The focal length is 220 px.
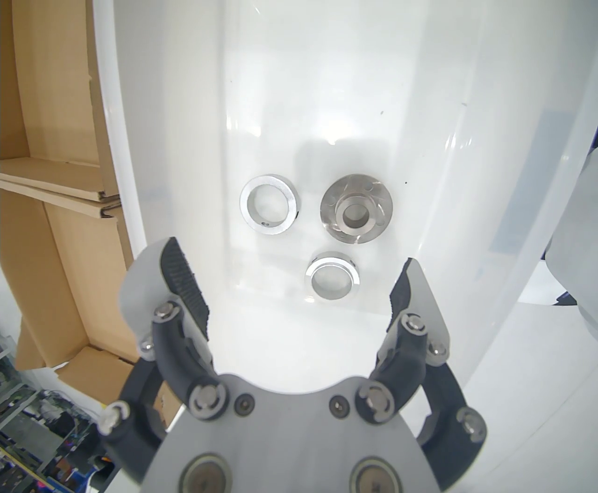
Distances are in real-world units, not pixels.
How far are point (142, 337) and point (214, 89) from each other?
18.5 centimetres

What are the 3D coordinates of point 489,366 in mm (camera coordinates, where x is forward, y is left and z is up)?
(237, -224, -132)

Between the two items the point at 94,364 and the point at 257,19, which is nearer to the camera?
the point at 257,19

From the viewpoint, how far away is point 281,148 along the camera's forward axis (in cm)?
17.9

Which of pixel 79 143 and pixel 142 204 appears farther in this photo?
pixel 79 143

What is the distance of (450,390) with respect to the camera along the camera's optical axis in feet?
0.23

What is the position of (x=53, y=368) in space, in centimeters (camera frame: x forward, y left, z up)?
(33.6, 39.7, -19.7)

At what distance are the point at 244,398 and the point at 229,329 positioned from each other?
22.8cm

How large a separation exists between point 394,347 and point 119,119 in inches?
6.16

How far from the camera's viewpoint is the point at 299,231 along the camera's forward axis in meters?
0.20

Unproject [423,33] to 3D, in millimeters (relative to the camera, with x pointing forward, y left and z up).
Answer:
(131, -84, 139)

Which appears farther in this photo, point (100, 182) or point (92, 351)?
point (92, 351)

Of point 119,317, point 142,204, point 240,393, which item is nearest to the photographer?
point 240,393

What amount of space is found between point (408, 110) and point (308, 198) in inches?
3.69

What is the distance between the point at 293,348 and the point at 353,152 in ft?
0.71

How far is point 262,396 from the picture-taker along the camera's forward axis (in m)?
0.06

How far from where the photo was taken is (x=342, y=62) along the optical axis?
14.8 centimetres

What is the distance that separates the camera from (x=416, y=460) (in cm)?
4.8

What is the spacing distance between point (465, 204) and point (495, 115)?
0.06m

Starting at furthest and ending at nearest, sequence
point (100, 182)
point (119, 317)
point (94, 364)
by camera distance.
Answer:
point (94, 364) → point (119, 317) → point (100, 182)

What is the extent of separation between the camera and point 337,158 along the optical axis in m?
0.17

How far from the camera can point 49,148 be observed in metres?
0.23

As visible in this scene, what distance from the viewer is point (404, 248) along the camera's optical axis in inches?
7.34
